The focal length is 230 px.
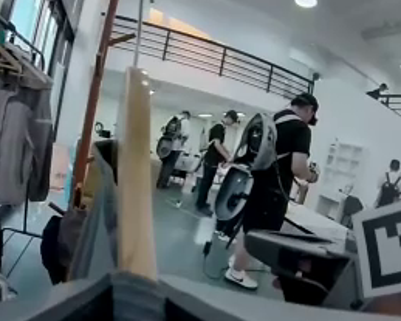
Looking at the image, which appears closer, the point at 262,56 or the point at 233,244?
the point at 233,244

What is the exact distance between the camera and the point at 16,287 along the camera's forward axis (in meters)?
0.94

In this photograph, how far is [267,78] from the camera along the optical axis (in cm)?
630.7

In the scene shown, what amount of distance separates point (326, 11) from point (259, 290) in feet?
21.39

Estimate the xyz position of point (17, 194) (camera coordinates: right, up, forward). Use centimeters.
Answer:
(-97.7, -19.3, 100.2)

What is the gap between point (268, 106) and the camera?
6.42 meters

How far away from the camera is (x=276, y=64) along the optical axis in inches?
247.82

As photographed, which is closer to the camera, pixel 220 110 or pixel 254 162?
pixel 254 162

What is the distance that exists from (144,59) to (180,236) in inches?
165.14

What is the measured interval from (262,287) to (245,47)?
18.349 ft

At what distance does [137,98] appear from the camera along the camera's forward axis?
11.2 cm

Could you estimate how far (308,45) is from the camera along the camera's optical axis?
6754mm

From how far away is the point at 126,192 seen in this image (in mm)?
99

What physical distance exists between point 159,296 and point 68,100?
4377 millimetres

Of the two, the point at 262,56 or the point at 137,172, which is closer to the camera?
the point at 137,172

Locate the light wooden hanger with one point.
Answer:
(137, 166)

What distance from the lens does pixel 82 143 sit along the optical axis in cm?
67.4

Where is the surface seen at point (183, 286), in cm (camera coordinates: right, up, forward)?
(-0.5, -5.2, 9.0)
